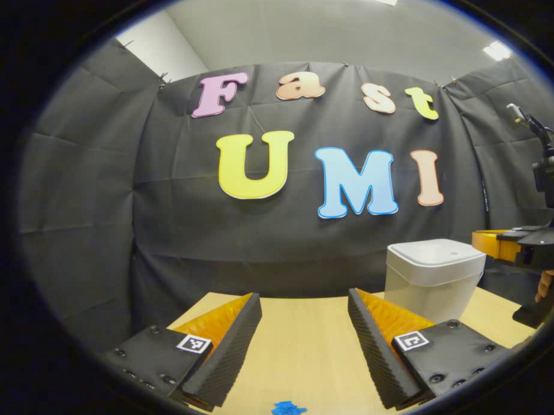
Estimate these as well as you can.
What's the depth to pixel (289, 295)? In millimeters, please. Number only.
791
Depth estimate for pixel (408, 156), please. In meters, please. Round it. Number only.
0.76
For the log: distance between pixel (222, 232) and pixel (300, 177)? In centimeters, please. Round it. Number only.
44
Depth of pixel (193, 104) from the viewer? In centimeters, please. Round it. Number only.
91
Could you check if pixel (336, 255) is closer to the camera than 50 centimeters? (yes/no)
No
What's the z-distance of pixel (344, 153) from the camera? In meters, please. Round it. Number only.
0.80
